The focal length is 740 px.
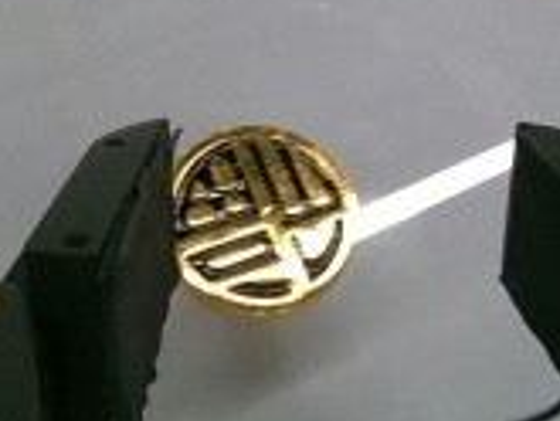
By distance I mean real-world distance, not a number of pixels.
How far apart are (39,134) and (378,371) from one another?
10.3 cm

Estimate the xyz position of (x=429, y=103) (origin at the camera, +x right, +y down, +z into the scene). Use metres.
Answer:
(0.041, -0.030, 0.201)

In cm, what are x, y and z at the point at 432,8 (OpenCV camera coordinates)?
(4.5, -6.0, 21.3)

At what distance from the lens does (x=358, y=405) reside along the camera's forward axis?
16.9cm

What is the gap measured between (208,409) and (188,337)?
0.053 ft

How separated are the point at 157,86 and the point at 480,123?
88 mm

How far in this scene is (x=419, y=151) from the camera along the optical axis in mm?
195

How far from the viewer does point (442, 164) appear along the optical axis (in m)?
0.194

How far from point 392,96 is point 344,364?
0.074 metres

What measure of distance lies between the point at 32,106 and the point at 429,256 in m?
0.109

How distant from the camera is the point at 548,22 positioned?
0.694 feet

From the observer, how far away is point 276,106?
196 millimetres

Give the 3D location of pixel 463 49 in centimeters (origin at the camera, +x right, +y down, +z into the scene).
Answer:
(5.3, -4.6, 20.8)

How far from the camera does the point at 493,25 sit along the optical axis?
21.1 centimetres

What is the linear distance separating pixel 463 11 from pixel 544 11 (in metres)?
0.024

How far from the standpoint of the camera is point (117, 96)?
0.637 ft

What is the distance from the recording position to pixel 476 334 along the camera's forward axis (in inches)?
6.92

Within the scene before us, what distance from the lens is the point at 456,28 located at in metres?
0.210
